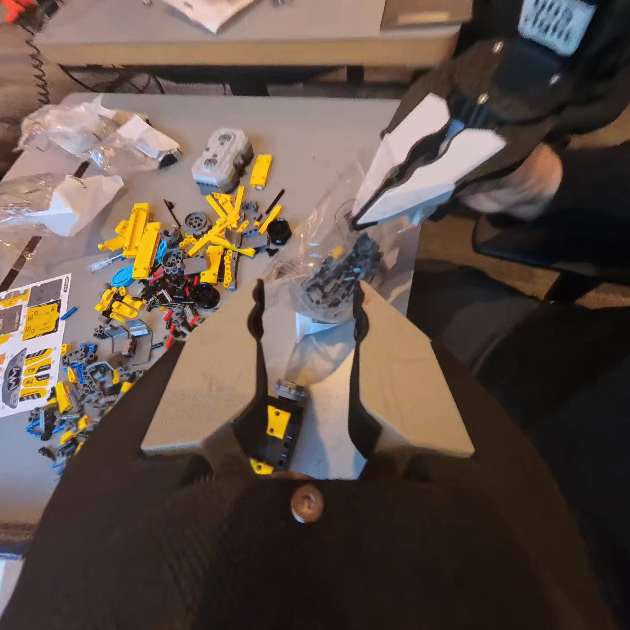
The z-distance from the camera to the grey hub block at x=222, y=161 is 39.9 cm.
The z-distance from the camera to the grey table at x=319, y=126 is 44.3 cm.
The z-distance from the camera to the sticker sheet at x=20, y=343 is 38.2 cm.
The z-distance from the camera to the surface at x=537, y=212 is 28.0 cm.
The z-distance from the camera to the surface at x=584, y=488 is 21.7 cm.
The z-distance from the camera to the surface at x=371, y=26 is 38.3 cm.
